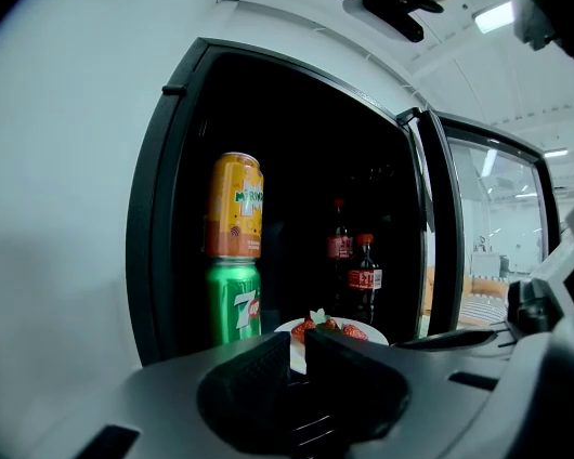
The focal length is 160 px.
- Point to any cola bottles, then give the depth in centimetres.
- x=364, y=276, 23.4 centimetres
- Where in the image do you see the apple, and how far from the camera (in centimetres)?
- Not in frame
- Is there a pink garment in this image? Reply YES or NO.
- NO
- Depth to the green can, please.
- 13.7 centimetres
